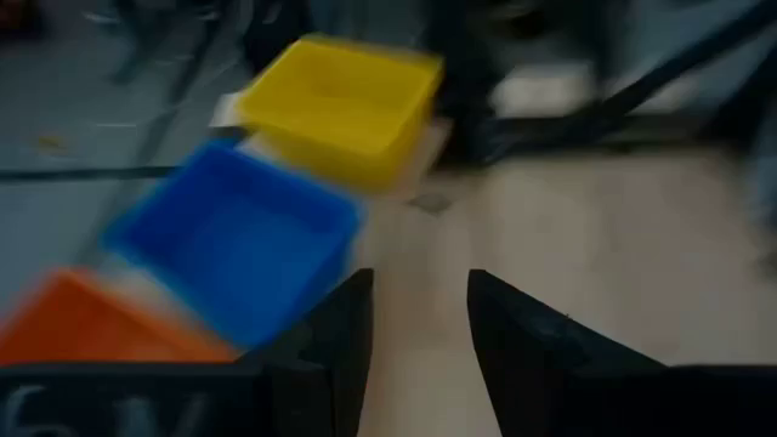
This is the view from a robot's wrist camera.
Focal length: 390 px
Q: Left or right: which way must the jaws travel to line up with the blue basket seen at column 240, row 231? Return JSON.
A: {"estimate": "left"}
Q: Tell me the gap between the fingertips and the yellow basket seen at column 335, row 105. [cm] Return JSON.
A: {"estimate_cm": 33.9}
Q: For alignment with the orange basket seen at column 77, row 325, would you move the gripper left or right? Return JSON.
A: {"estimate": "left"}
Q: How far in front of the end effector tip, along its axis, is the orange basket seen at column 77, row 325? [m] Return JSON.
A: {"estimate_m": 0.162}
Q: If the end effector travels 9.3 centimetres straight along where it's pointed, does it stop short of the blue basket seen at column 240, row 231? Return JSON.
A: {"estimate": true}
